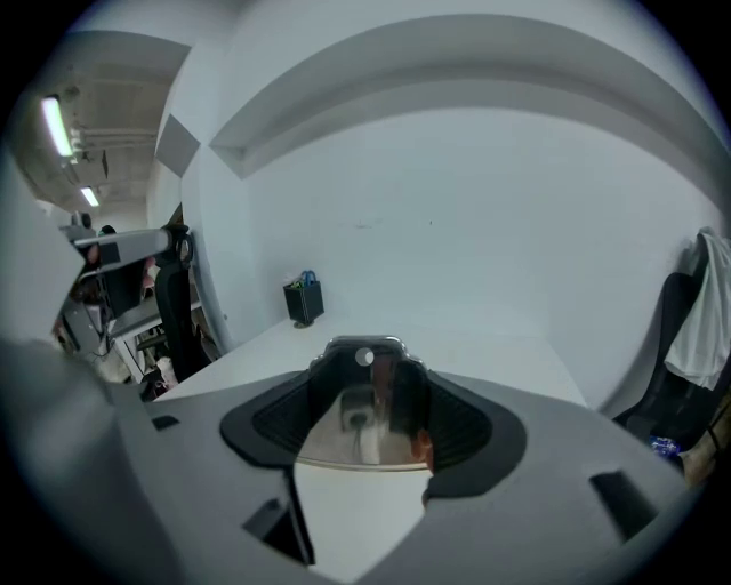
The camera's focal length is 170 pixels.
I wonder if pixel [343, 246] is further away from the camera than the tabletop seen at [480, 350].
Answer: yes
